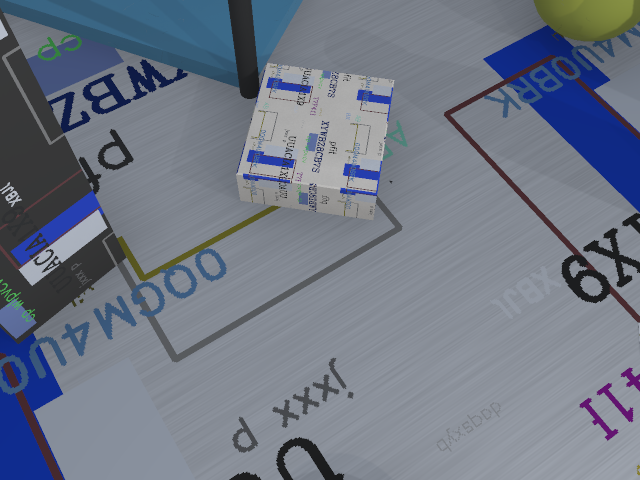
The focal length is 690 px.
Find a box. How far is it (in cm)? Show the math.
Location: (316, 141)
Edge pixels: (302, 209), (323, 70)
Size in the image = sqrt((323 - 302)^2 + (209 - 70)^2) = 141 px
Actual size: about 8.6 cm
Distance from the camera = focal length * actual size / size in the image = 690 * 8.6 / 141 = 42.1 cm
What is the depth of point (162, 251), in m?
0.383
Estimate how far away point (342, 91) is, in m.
0.403
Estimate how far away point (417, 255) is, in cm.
38.3
